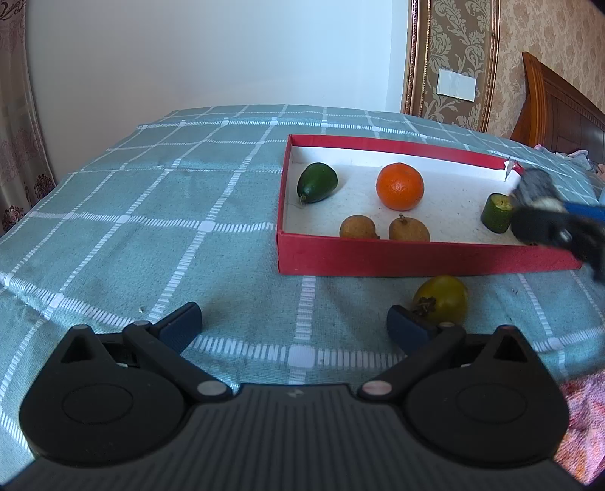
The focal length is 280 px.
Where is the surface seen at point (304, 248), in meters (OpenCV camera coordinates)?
(0.005, 0.005, 0.160)

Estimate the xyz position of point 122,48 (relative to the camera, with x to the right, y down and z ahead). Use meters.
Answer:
(-0.503, -0.556, 0.563)

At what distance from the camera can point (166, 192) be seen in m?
0.27

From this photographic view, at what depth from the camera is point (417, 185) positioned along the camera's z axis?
21.9 cm

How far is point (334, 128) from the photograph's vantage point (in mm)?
441

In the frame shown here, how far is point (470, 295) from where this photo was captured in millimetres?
162

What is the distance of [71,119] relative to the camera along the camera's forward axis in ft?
2.09

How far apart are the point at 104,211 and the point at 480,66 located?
3.593ft

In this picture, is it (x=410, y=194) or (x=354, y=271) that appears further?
(x=410, y=194)

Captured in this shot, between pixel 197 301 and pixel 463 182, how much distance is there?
0.31 m

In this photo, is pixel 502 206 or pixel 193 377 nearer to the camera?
pixel 193 377

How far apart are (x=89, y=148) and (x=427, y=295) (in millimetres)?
1004

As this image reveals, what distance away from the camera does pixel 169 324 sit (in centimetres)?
10.3

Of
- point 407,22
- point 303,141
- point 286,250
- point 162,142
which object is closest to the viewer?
point 286,250

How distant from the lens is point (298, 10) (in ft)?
1.97

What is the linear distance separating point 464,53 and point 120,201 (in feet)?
3.31

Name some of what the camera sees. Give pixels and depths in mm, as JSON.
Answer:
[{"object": "red tray", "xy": [416, 259], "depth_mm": 162}, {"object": "green cylinder", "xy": [498, 212], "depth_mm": 207}, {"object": "checked cloth", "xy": [151, 227], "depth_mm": 218}, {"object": "yellow-green fruit", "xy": [441, 298], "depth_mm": 127}]

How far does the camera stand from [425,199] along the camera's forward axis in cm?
25.5
